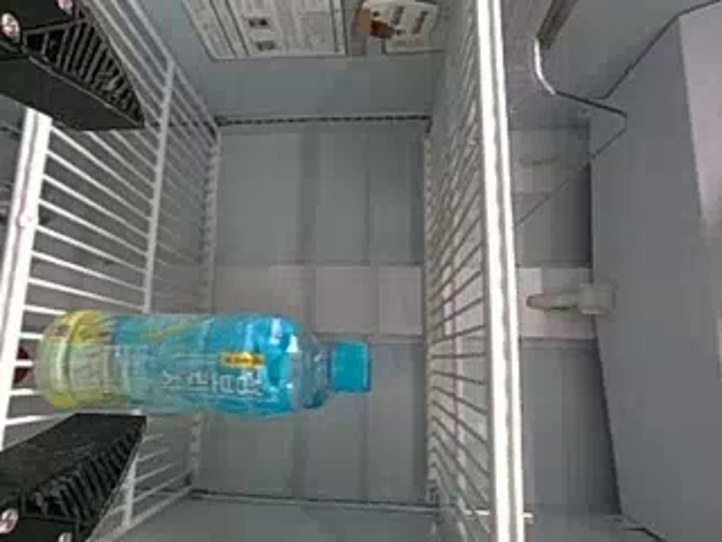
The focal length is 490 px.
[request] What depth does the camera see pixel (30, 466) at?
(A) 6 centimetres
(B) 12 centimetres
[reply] B
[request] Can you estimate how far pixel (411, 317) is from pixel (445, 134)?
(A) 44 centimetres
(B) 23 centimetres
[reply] B
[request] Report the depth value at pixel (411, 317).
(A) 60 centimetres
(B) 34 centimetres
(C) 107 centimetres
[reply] A
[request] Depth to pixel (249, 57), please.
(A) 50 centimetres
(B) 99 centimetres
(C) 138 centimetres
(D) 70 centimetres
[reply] A
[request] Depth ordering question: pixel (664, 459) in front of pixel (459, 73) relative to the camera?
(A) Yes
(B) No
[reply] B
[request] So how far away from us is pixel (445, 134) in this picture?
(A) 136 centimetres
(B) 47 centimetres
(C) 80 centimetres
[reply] B
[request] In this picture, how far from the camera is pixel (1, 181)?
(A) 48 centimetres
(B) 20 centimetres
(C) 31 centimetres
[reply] A
